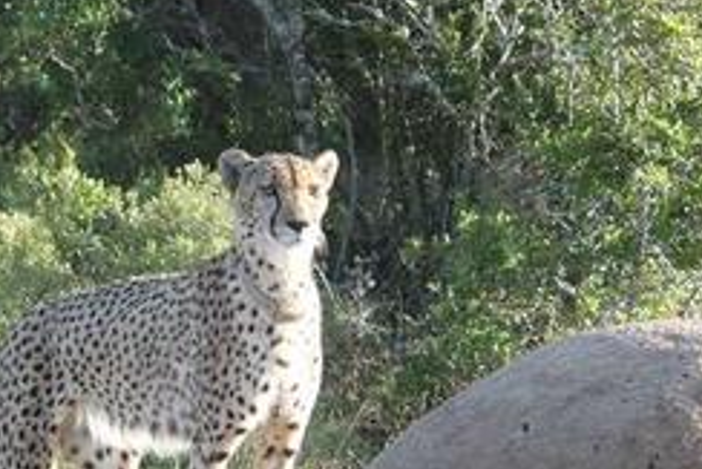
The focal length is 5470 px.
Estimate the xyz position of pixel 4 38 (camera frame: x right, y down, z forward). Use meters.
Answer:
(-1.47, -0.83, 23.17)

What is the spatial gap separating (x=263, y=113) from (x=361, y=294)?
2815 mm

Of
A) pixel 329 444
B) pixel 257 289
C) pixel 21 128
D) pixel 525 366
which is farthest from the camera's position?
pixel 21 128

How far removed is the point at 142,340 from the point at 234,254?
544 mm

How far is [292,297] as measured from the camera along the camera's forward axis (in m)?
17.2

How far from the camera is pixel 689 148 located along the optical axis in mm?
20975

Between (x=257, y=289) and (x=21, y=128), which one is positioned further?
(x=21, y=128)

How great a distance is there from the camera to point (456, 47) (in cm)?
2267

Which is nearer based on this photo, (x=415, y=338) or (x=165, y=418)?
(x=165, y=418)

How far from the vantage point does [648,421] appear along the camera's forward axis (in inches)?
427

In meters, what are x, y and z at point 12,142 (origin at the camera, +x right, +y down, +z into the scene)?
(-1.53, -0.42, 24.81)

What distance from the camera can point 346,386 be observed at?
2208cm

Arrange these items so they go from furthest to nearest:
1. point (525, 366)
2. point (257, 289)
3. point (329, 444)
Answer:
point (329, 444) > point (257, 289) > point (525, 366)

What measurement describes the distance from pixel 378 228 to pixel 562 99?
3070mm

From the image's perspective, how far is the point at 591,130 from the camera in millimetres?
21154

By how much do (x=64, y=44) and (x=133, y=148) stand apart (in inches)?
35.5

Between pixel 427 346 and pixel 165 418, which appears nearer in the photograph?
pixel 165 418

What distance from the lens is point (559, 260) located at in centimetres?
2123

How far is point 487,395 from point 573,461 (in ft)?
2.53

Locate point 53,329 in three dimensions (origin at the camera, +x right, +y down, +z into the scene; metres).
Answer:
(-0.99, 0.32, 18.26)

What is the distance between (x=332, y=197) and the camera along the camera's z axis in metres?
24.8

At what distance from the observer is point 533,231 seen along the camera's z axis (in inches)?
841

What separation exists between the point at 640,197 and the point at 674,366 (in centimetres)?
980
